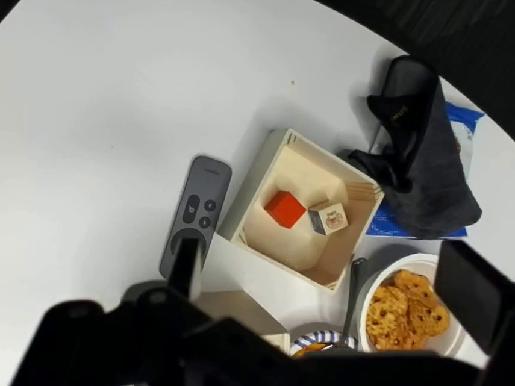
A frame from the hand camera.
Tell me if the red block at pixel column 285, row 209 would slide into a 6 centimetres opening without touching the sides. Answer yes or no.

yes

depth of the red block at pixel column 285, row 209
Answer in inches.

The red block at pixel column 285, row 209 sits about 19.0 inches away.

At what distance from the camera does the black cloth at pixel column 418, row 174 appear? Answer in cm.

Looks like 49.1 centimetres.

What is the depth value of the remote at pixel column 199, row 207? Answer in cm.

Looks like 48.6 centimetres.

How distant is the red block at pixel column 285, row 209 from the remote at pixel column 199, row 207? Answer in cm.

It comes to 9.4 centimetres.

